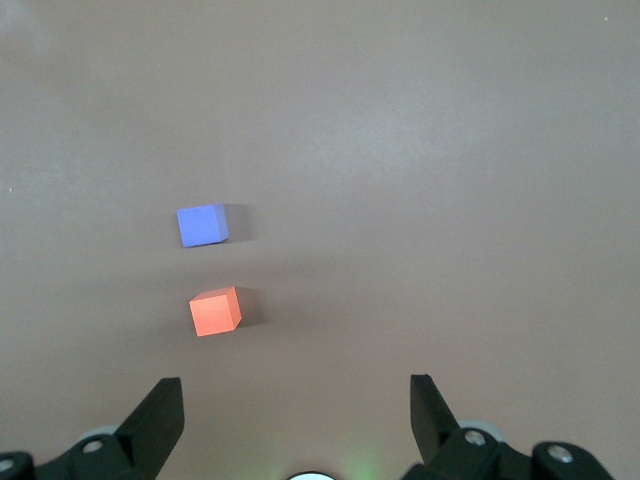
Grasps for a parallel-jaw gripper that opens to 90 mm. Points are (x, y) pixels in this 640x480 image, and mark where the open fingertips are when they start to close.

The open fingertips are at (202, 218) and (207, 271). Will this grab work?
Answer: No

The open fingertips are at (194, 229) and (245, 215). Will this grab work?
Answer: No

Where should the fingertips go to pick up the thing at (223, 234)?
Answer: [[200, 200], [206, 248]]

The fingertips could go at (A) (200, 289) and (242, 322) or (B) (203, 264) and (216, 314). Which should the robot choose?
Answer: A

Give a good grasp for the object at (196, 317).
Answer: [[210, 284], [223, 334]]

